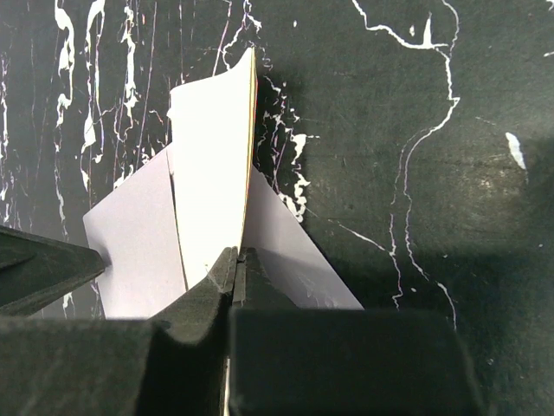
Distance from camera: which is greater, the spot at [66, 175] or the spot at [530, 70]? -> the spot at [66, 175]
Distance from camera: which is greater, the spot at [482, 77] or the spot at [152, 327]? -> the spot at [482, 77]
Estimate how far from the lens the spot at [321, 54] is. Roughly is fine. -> 5 inches
